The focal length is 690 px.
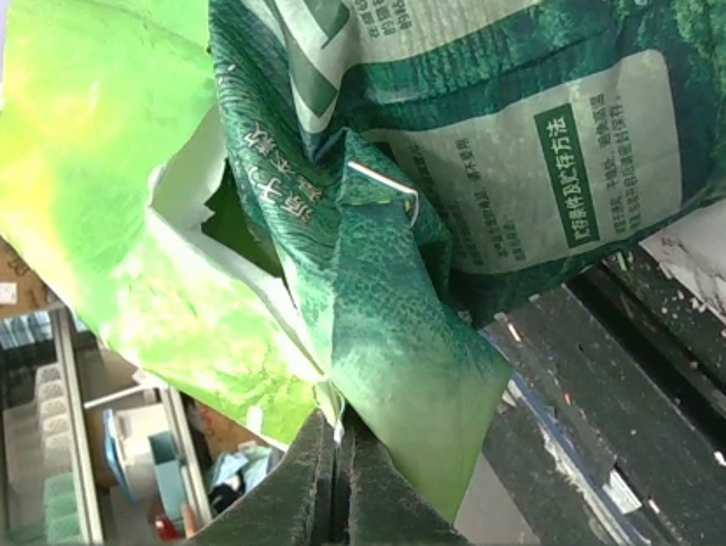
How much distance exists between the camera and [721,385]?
7.53 inches

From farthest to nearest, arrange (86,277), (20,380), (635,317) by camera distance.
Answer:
(20,380)
(635,317)
(86,277)

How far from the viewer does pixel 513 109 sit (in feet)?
0.428

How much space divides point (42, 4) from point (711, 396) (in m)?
0.227

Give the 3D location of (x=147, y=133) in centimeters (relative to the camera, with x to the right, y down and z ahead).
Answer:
(-5.4, -3.5, 17.6)

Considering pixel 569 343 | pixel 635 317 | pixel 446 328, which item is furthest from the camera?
pixel 569 343

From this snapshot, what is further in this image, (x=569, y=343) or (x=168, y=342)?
(x=569, y=343)

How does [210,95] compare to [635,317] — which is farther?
[635,317]

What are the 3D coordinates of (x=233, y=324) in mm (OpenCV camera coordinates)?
(-27, 11, 145)

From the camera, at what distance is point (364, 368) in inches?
4.63

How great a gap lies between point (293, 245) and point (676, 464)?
0.158m

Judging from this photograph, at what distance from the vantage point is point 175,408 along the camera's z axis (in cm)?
230.3

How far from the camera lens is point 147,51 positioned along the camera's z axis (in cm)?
18.0

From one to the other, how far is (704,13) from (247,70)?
0.286 ft

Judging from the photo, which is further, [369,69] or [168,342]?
[168,342]

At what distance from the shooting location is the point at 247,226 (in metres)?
0.144

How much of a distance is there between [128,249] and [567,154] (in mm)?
101

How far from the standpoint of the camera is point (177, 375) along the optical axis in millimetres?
156

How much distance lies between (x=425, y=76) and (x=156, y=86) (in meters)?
0.081

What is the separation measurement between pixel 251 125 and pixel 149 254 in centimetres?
4.7

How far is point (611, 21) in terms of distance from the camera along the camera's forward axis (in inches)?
5.14

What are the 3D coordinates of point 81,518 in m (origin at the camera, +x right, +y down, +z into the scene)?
(-0.836, 0.727, 1.985)

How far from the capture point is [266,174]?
0.127 metres
